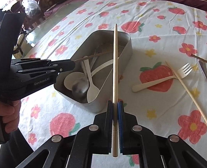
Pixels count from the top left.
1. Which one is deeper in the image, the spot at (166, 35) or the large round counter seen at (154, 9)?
large round counter seen at (154, 9)
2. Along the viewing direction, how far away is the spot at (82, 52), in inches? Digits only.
12.5
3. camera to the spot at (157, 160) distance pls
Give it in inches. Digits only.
1.9
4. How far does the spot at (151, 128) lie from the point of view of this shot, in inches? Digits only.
8.0
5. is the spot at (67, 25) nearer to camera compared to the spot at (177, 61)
No.
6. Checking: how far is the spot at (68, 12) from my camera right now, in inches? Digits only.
26.5
